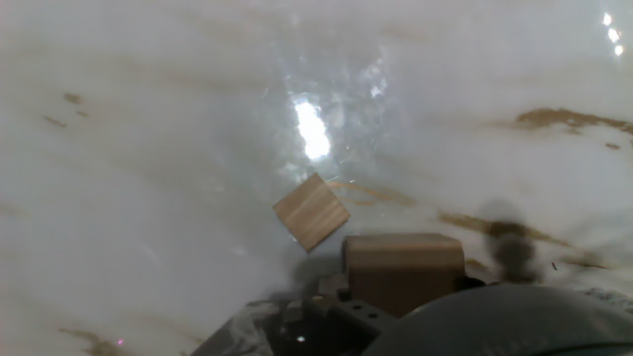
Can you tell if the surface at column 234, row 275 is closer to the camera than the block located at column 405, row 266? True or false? False
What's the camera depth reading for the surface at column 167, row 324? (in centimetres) 25.6 cm
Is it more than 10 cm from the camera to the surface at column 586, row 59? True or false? True
